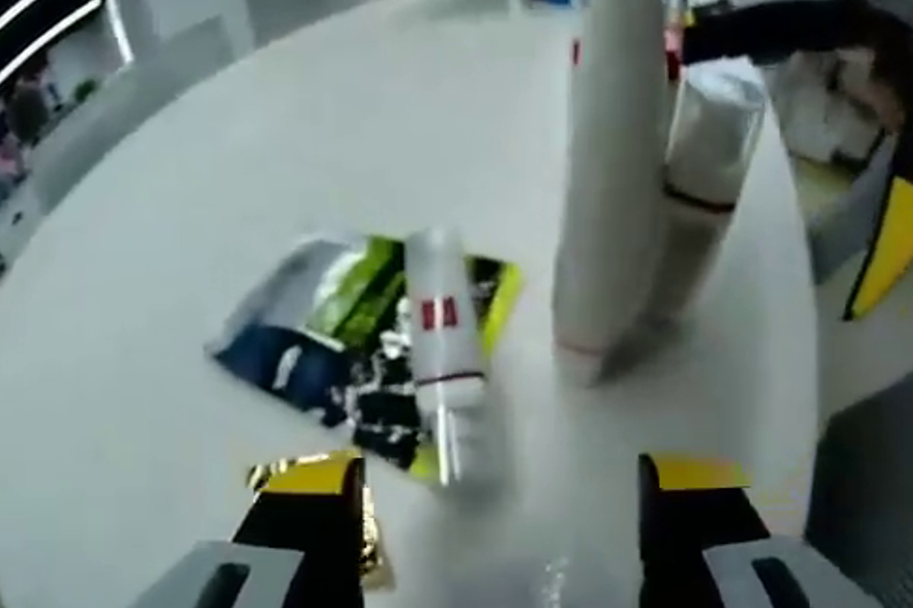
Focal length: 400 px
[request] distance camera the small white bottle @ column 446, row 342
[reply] Roughly 15.5 cm
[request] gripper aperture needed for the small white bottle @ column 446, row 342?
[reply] Roughly 2.7 cm
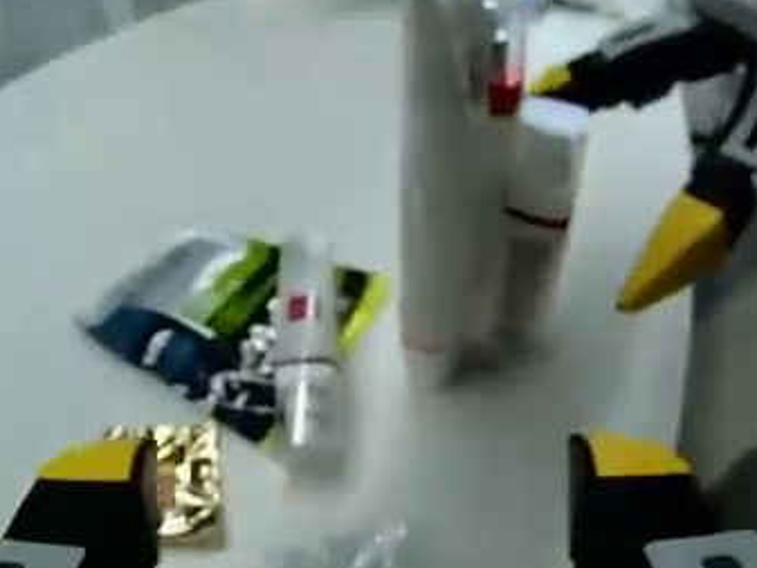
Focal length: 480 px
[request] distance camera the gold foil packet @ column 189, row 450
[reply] Roughly 19.5 cm
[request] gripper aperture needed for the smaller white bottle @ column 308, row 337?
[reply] Roughly 2.9 cm
